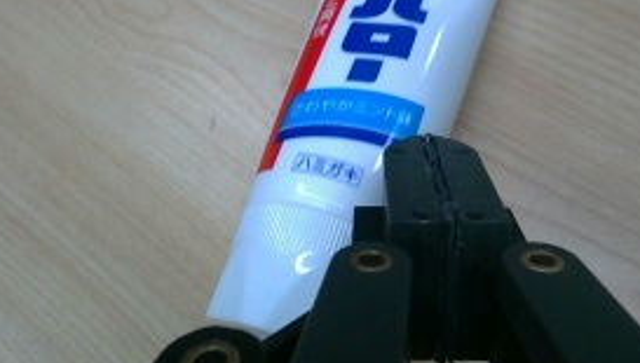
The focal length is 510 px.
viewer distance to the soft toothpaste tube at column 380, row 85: 0.129 metres.
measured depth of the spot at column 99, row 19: 0.188 metres.
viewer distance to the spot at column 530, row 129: 0.141 metres.
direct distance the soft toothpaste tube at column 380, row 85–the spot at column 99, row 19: 0.116 metres.
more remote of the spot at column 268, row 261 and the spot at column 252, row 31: The spot at column 252, row 31.
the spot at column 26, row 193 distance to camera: 0.168 metres.
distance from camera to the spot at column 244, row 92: 0.165 metres.
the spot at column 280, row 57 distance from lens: 0.167 metres.
